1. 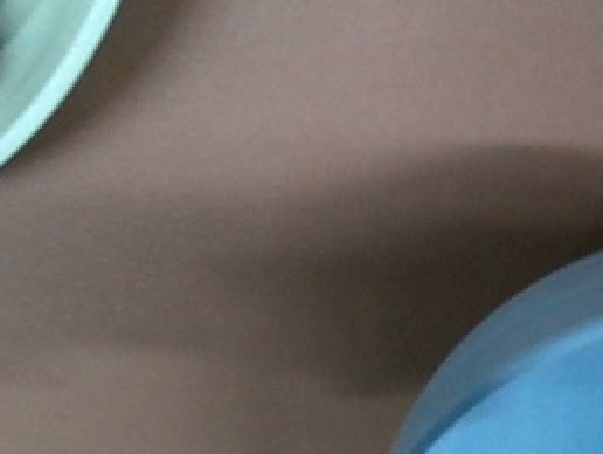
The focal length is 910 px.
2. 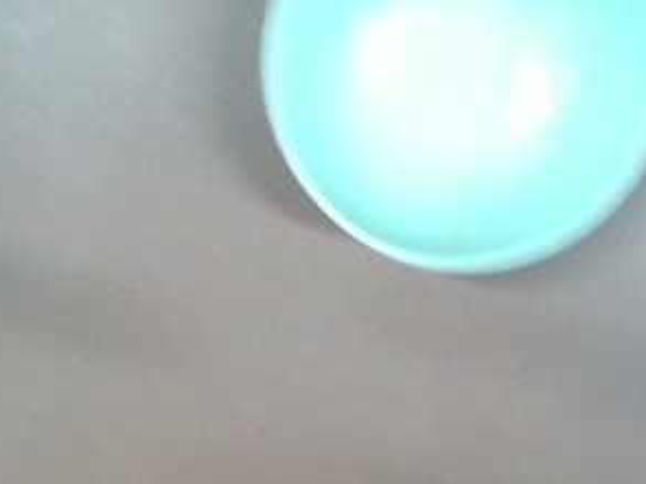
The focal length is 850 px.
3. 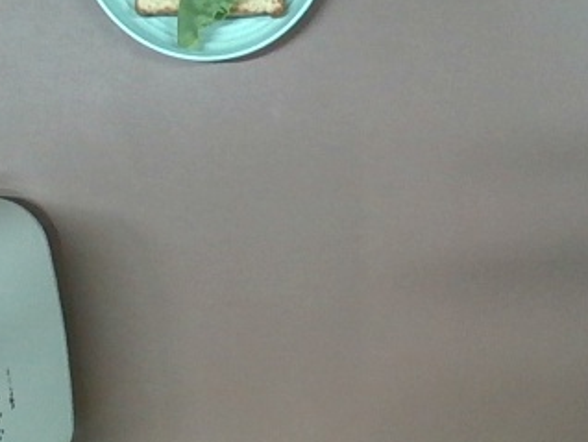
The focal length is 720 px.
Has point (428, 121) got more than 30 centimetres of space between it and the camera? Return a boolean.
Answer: True
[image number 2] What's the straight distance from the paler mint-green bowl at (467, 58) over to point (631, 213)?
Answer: 9 centimetres
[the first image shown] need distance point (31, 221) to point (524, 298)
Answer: 11 centimetres
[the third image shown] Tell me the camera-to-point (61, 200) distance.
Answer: 63 centimetres
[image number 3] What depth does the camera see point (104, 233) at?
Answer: 63 centimetres
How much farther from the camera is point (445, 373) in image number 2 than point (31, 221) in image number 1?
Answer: 16 centimetres
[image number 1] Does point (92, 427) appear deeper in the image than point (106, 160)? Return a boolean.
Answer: True
